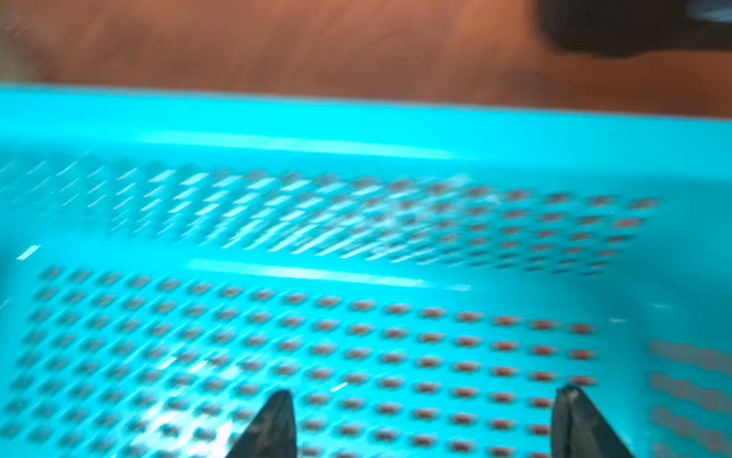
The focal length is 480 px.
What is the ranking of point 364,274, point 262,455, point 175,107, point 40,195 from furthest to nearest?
point 364,274
point 40,195
point 175,107
point 262,455

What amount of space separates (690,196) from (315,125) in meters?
0.09

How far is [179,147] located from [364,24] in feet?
0.45

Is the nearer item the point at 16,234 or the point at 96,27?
the point at 16,234

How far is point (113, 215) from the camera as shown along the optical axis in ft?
0.65

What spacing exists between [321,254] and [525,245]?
0.296ft

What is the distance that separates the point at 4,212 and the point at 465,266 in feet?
0.60

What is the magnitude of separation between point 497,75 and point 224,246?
139 millimetres

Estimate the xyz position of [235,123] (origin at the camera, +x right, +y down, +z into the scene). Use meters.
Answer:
(-0.030, -0.024, 0.120)

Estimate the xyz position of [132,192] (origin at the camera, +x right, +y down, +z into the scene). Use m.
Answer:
(-0.073, -0.012, 0.168)

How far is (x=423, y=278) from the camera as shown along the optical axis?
0.685 ft

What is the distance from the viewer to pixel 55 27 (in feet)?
0.90

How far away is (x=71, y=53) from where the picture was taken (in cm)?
27.0

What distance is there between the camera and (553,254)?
6.67 inches

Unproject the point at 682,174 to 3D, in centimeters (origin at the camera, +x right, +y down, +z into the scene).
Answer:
(7.0, -1.1, 9.8)

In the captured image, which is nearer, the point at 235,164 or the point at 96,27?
the point at 235,164

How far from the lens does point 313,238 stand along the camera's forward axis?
0.19 meters

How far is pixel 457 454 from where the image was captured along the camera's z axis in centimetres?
20.0

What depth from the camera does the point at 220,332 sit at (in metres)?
0.23

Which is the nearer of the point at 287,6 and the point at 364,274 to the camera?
the point at 364,274

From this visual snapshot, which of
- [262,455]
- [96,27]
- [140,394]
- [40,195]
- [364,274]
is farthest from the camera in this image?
[96,27]

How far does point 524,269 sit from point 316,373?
0.10 meters

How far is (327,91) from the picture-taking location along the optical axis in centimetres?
23.2
